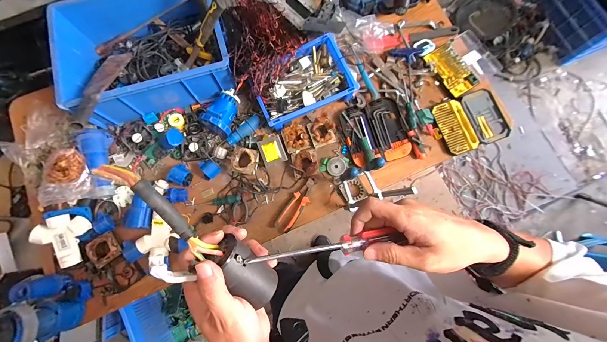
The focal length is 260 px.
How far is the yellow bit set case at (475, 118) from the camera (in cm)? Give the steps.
Edges: (441, 137), (503, 114)
Physical size across the view ≈ 22.7 cm
Size in pixels = √((503 - 441)² + (137 - 114)²) = 66 px
Depth = focal length × physical size / size in pixels = 260 × 22.7 / 66 = 89.4 cm
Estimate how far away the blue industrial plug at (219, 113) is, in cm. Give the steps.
Edges: (239, 98), (210, 129)
Physical size across the view ≈ 13.8 cm
Size in pixels = √((239 - 210)² + (129 - 98)²) = 42 px
Depth = focal length × physical size / size in pixels = 260 × 13.8 / 42 = 85.4 cm
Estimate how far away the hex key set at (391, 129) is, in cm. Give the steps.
Edges: (377, 98), (401, 158)
Physical size across the view ≈ 21.8 cm
Size in pixels = √((401 - 377)² + (158 - 98)²) = 65 px
Depth = focal length × physical size / size in pixels = 260 × 21.8 / 65 = 87.2 cm
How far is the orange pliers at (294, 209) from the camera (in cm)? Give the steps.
Edges: (313, 180), (277, 229)
Physical size across the view ≈ 19.4 cm
Size in pixels = √((313 - 277)² + (229 - 180)²) = 61 px
Depth = focal length × physical size / size in pixels = 260 × 19.4 / 61 = 82.7 cm
